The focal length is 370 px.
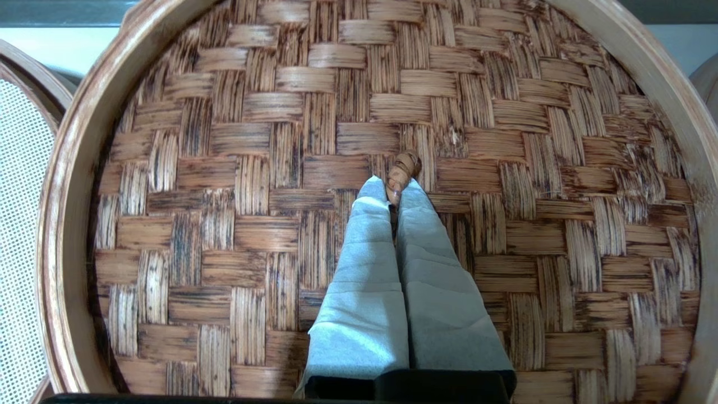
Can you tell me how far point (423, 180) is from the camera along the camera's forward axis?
0.143 m

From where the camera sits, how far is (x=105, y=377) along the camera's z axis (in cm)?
13.3

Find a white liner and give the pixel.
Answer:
(19, 235)

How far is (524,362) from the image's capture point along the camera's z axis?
14.3 centimetres
